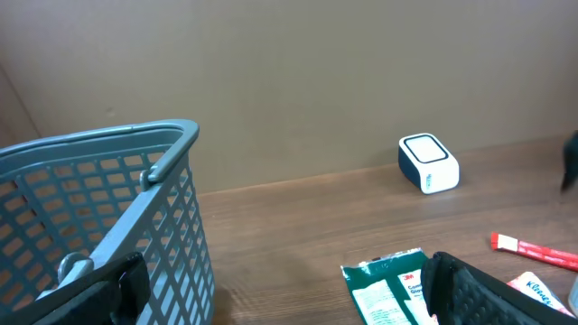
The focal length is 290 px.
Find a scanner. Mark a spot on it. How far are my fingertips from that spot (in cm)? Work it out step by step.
Where the fingertips would meet: at (287, 267), depth ≈ 9.5 cm
Scanner: at (429, 162), depth ≈ 61.1 cm
Forward = object depth - fingertip depth = 61.1 - 9.5 = 51.6 cm
Right of the fingertips ≈ 29.3 cm
Down from the fingertips ≈ -3.5 cm
Total distance = √(forward² + right² + down²) = √(51.6² + 29.3² + (-3.5)²) = 59.4 cm
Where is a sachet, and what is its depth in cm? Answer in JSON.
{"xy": [537, 253], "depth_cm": 43.5}
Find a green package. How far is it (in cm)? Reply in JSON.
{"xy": [384, 284], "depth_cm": 42.3}
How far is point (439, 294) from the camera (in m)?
0.089
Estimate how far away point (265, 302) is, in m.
0.443
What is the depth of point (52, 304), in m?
0.061
